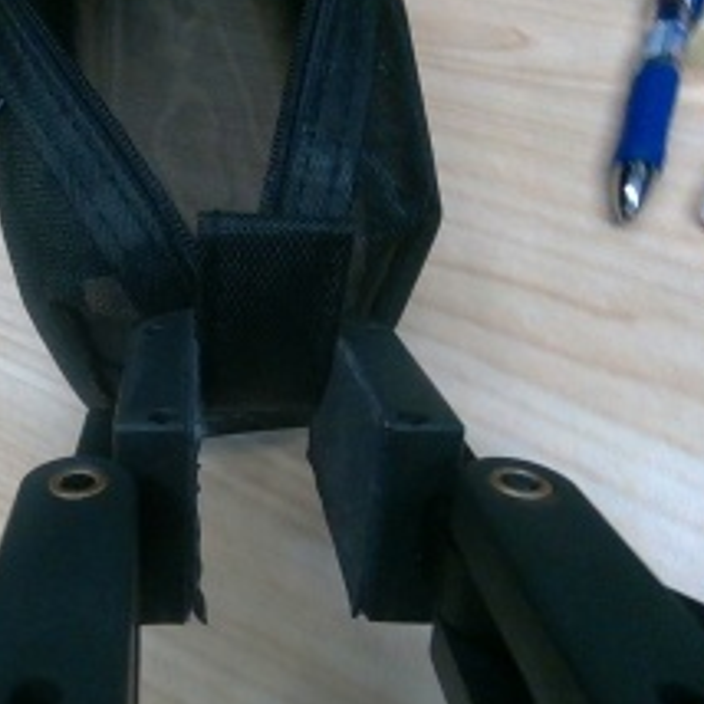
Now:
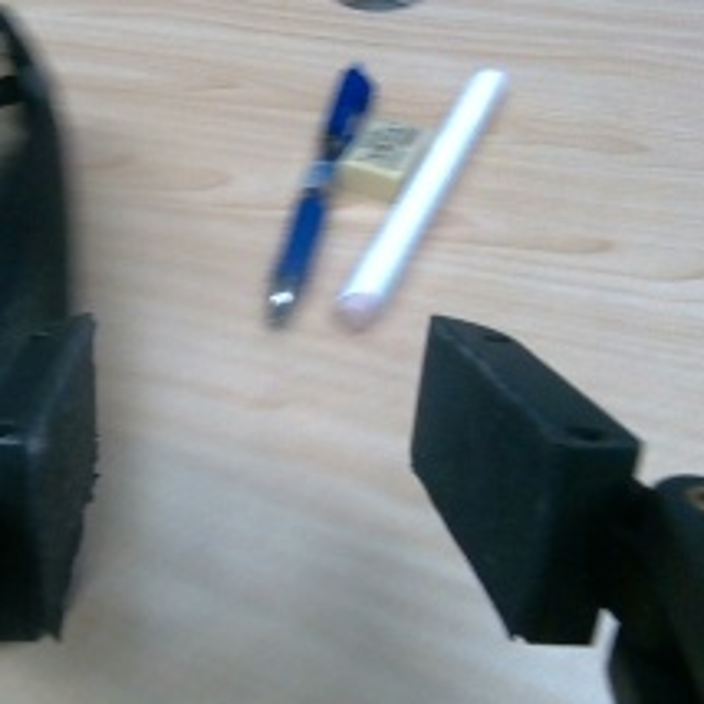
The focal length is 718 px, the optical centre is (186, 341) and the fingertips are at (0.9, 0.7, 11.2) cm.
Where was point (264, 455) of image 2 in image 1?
[619, 375]
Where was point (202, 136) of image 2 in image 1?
out of view
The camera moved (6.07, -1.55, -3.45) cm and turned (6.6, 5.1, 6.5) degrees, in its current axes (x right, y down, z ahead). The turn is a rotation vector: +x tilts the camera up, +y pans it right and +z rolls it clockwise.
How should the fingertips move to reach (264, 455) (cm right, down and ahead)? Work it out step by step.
In image 1: (619, 375)
Lens distortion: small
With the camera's turn undone = (619, 375) rotated by (-6.6, -5.1, -6.5) degrees = (545, 411)
Parallax in x = 545 - 264 = 281 px
Pixels from centre = 545 - 186 = 359 px
Depth = (focal length * move right - pixels from centre * move ahead) / parallax = (718 * 6.07 - 359 * (-3.45)) / 281 = (4358.26 - (-1238.55)) / 281 = 5596.81 / 281 = 19.9 cm
Right of the camera = (x - centre x) * depth / focal length = (264 - 186) * 19.9 / 718 = 2.2 cm
Down from the camera = (y - centre y) * depth / focal length = (455 - 341) * 19.9 / 718 = 3.2 cm
Offset = (right, down, depth) - fingertips = (2.2, 3.2, 19.9) - (0.9, 0.7, 11.2) = (1.3, 2.5, 8.7) cm
If I closed now, would that point be between the fingertips? no
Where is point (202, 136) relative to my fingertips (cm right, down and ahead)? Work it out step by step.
In image 1: out of view, so can't triangulate
Depth: about 29.1 cm
Right of the camera = (x - centre x) * depth / focal length = (202 - 186) * 29.1 / 718 = 0.6 cm
Down from the camera = (y - centre y) * depth / focal length = (136 - 341) * 29.1 / 718 = -8.3 cm
Offset = (right, down, depth) - fingertips = (0.6, -8.3, 29.1) - (0.9, 0.7, 11.2) = (-0.3, -9.0, 17.9) cm
If I closed now, would that point be between the fingertips? no
